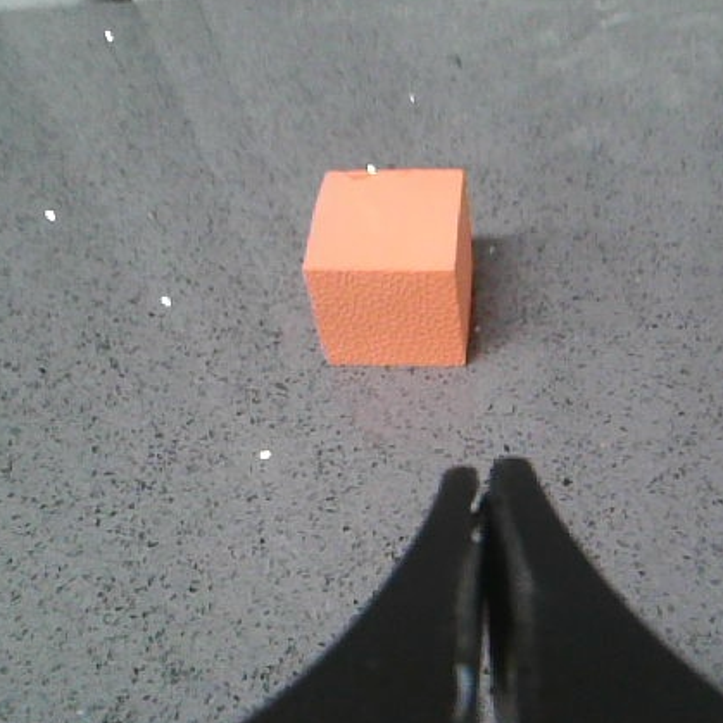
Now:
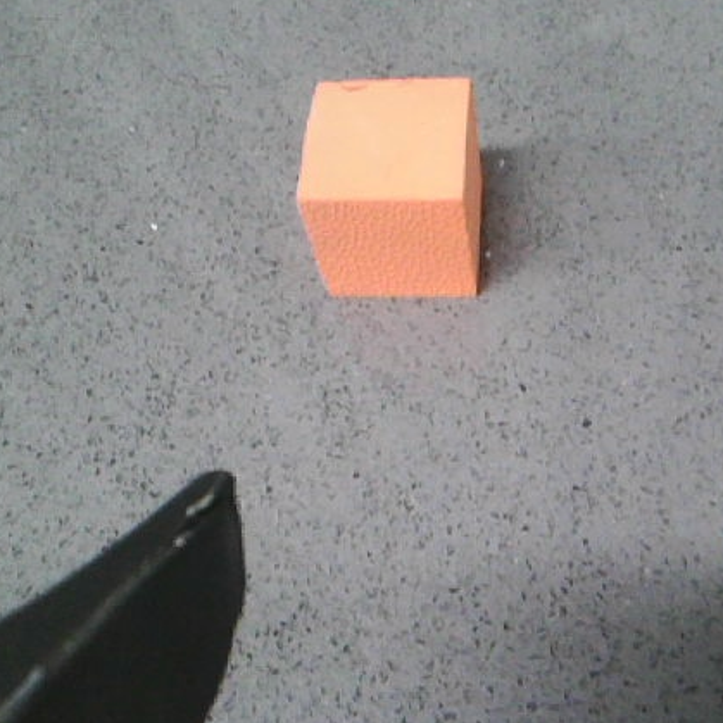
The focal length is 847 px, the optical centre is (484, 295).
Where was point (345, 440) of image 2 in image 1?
[337, 496]
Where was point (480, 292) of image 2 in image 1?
[469, 362]
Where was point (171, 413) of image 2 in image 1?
[172, 468]
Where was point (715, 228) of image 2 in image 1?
[687, 309]
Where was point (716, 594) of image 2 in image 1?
[689, 641]
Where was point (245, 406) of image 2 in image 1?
[243, 463]
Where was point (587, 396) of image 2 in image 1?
[567, 456]
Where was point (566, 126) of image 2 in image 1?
[552, 219]
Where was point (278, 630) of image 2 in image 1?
[265, 673]
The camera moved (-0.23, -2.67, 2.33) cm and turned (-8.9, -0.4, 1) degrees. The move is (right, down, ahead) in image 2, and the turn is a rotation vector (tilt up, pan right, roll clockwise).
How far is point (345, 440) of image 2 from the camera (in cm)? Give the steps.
Match in image 1: (337, 496)
Lens distortion: small
Corrected for the turn = (337, 496) rotated by (8.9, 0.4, -1) degrees = (349, 363)
Disparity in y = 363 − 440 = -77 px
Pixels from centre = 363 − 295 = 68 px
Depth = (focal length × move down − pixels from centre × move ahead) ÷ disparity = (847 × (-2.67) − 68 × 2.33) ÷ (-77) = (-2261.49 − 158.44) ÷ (-77) = -2419.93 ÷ (-77) = 31.4 cm
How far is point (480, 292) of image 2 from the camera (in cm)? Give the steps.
Match in image 1: (469, 362)
Lens distortion: small
Corrected for the turn = (469, 362) rotated by (8.9, 0.4, -1) degrees = (475, 230)
Disparity in y = 230 − 292 = -62 px
Pixels from centre = 230 − 295 = -65 px
Depth = (focal length × move down − pixels from centre × move ahead) ÷ disparity = (847 × (-2.67) − (-65) × 2.33) ÷ (-62) = (-2261.49 − (-151.45)) ÷ (-62) = -2110.04 ÷ (-62) = 34.0 cm
